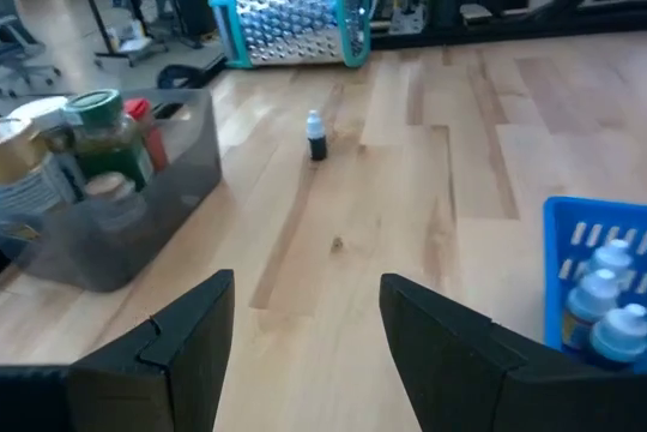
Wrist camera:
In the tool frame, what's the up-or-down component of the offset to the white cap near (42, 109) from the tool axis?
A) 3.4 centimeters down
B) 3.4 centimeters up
B

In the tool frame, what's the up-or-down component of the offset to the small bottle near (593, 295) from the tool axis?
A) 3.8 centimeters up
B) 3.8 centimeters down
B

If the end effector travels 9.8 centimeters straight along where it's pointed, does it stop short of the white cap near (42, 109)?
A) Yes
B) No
A

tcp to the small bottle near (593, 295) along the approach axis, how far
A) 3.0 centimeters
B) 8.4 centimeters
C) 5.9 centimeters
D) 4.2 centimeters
C

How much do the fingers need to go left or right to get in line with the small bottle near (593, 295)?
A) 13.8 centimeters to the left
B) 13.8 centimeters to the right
B

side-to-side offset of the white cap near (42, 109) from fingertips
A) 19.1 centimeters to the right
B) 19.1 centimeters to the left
B

